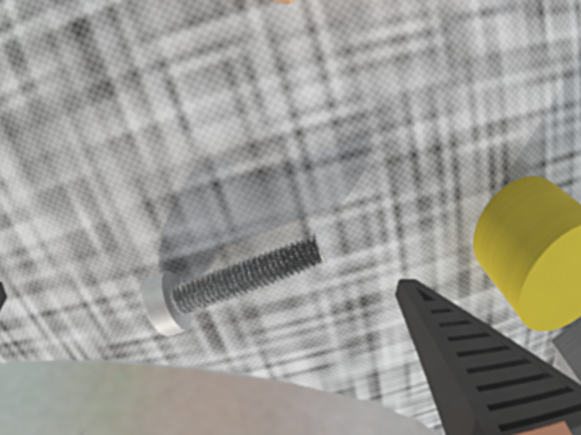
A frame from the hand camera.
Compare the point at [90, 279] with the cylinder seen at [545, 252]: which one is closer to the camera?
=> The cylinder seen at [545, 252], it seems.
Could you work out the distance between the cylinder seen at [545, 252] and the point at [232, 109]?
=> About 9.3cm, straight-line.
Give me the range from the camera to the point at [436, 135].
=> Roughly 12.5cm.
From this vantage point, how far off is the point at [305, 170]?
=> 12.5cm.
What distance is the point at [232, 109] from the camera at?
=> About 11.5cm from the camera.
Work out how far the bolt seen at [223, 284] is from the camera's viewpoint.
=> Roughly 12.4cm.
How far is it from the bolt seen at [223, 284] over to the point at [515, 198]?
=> ~9.3cm
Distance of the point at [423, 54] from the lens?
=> 11.3cm.
